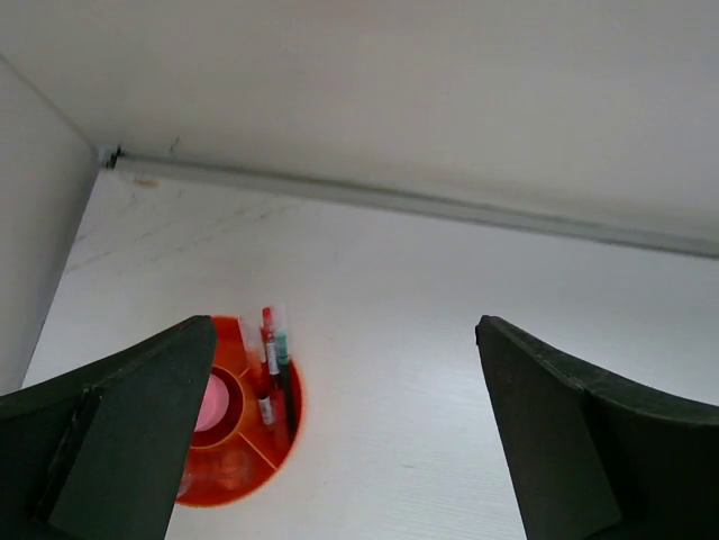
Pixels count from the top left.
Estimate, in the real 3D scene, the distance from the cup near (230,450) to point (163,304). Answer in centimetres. roughly 20.3 cm
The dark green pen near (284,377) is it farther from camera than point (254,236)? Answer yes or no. No
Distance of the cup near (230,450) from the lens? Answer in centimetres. The cup near (230,450) sits about 34.1 cm away.
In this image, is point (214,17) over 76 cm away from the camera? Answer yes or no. No
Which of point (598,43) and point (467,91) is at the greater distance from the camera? Point (467,91) is more distant.
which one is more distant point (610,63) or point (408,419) That would be point (408,419).
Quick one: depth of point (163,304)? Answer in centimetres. Close to 47.4 cm.
